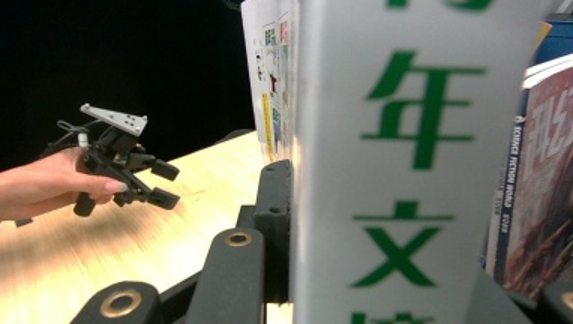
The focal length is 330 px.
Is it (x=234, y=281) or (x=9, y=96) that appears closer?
(x=234, y=281)

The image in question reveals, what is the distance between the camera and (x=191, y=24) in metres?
1.431

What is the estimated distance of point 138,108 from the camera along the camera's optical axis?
1.435 m

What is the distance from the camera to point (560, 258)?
0.275 metres

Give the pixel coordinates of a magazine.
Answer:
(554, 173)

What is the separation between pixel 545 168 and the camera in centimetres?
20.4

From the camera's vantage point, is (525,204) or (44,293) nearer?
(525,204)

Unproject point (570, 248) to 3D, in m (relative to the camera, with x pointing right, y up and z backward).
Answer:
(0.253, -0.077, -0.285)

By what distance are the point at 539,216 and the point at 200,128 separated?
1622 mm

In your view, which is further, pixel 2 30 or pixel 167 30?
pixel 167 30

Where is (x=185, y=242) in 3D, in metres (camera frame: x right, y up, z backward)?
(-0.141, -0.112, -0.454)

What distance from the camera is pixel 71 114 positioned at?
4.088 feet

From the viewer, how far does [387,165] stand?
0.039 meters

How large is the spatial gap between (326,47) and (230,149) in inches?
27.01

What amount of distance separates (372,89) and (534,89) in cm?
17.0

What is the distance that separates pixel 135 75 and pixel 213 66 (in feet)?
1.231

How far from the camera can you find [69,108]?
123.2 centimetres

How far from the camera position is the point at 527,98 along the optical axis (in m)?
0.156
